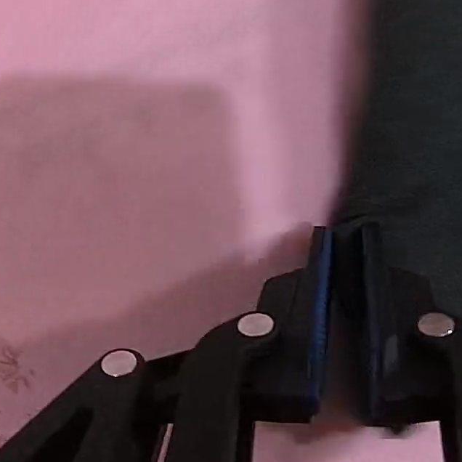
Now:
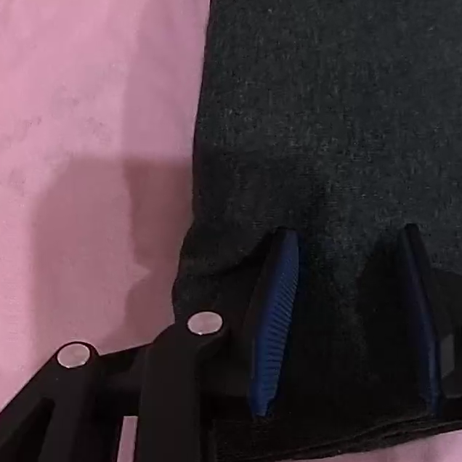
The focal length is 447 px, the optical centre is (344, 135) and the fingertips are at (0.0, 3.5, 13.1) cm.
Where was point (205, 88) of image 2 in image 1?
[381, 65]
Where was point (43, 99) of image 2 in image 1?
[172, 32]
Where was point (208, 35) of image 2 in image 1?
[364, 4]
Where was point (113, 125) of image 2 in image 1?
[258, 74]
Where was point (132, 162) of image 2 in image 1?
[277, 120]
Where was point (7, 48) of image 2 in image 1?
out of view
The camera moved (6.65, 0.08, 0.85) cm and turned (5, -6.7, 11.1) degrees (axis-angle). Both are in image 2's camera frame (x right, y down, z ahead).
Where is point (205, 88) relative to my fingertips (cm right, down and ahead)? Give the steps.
Same point in image 1: (381, 65)
Lens distortion: small
Without the rotation = (381, 65) rotated by (-5, 6.7, -11.1) degrees = (423, 93)
Parallax in x = 423 - 205 = 218 px
Pixels from centre = 423 - 344 = 79 px
Depth = (focal length × move right - pixels from centre × move ahead) / parallax = (447 × 6.65 - 79 × 0.85) / 218 = (2972.55 - 67.15) / 218 = 2905.4 / 218 = 13.3 cm
Right of the camera ≈ -4.3 cm
Down from the camera ≈ -1.4 cm
Offset = (right, down, depth) - fingertips = (-4.3, -1.4, 13.3) - (0.0, 3.5, 13.1) = (-4.3, -4.9, 0.2) cm
Would closing now pinch that exact spot? no
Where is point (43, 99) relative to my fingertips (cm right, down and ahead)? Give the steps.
Same point in image 1: (172, 32)
Lens distortion: too large to triangulate
Estimated depth ≈ 13.7 cm
Right of the camera ≈ -11.1 cm
Down from the camera ≈ -1.3 cm
Offset = (right, down, depth) - fingertips = (-11.1, -1.3, 13.7) - (0.0, 3.5, 13.1) = (-11.1, -4.8, 0.6) cm
Would closing now pinch that exact spot? no
